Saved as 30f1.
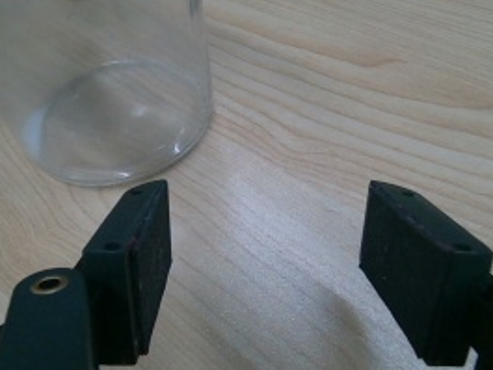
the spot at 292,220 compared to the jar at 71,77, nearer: jar at 71,77
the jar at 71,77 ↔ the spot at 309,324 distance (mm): 94
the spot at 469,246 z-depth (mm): 70
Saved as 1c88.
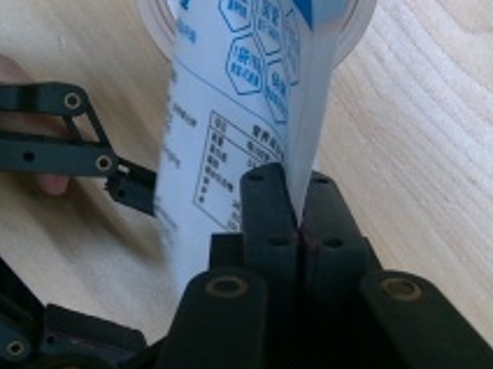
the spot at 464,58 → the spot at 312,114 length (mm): 196
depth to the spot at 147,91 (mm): 251
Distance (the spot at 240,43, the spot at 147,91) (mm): 142
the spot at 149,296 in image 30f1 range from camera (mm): 76
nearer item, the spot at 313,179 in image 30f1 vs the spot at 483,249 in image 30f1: spot at 483,249 in image 30f1
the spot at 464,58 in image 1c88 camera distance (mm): 255
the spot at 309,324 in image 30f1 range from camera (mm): 112
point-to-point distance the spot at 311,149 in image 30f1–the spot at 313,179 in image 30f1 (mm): 14
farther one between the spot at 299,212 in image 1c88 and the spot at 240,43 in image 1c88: spot at 240,43 in image 1c88
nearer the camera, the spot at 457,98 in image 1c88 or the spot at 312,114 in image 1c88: spot at 312,114 in image 1c88
